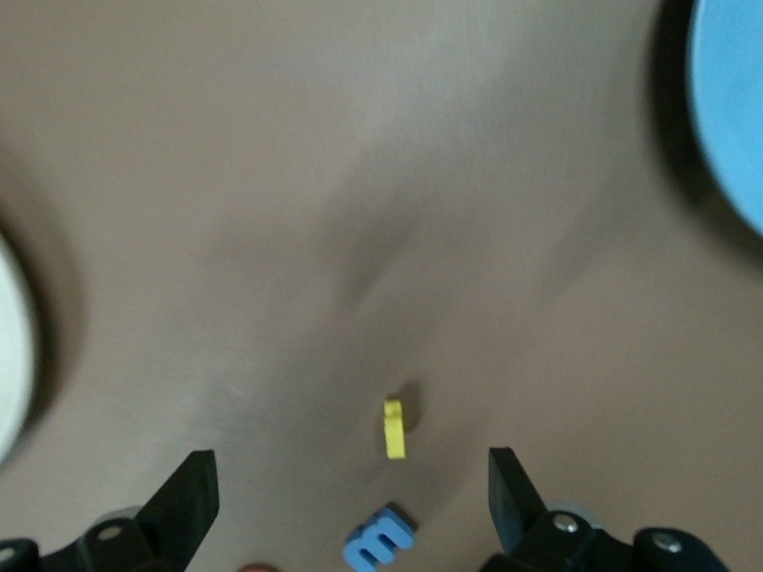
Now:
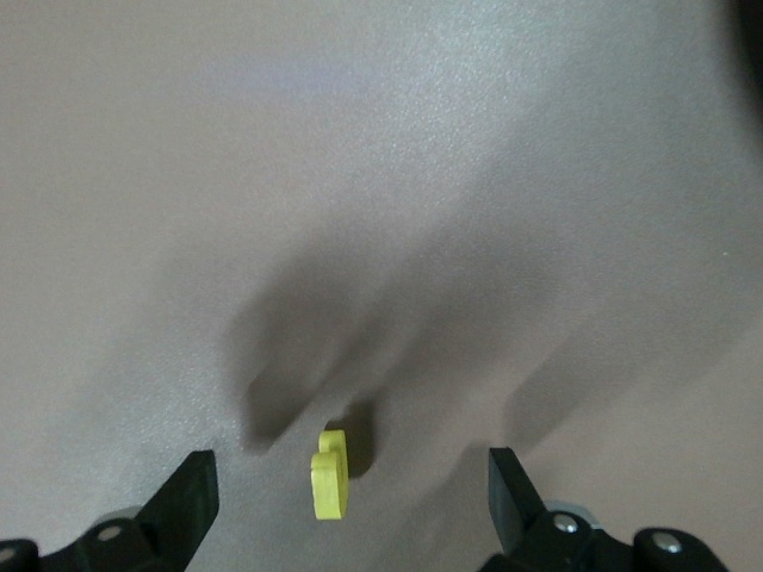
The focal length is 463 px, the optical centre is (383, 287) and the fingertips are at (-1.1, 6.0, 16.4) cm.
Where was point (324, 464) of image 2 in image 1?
[392, 422]
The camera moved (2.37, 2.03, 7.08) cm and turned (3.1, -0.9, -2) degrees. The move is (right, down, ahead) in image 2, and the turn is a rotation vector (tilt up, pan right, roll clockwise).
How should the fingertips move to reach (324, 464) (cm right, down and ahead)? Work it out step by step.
Match in image 1: (392, 422)
Lens distortion: small
Corrected for the turn = (392, 422) rotated by (-3.1, 0.9, 2) degrees = (394, 450)
Disparity in x = 394 - 324 = 70 px
Pixels from centre = 394 - 383 = 11 px
Depth = (focal length · move right - pixels from centre · move ahead) / disparity = (463 · 2.37 - 11 · 7.08) / 70 = (1097.31 - 77.88) / 70 = 1019.43 / 70 = 14.6 cm
Right of the camera = (x - centre x) · depth / focal length = (324 - 383) · 14.6 / 463 = -1.9 cm
Down from the camera = (y - centre y) · depth / focal length = (464 - 287) · 14.6 / 463 = 5.6 cm
Offset = (right, down, depth) - fingertips = (-1.9, 5.6, 14.6) - (-1.1, 6.0, 16.4) = (-0.8, -0.4, -1.8) cm
Is that point where the fingertips would close? yes
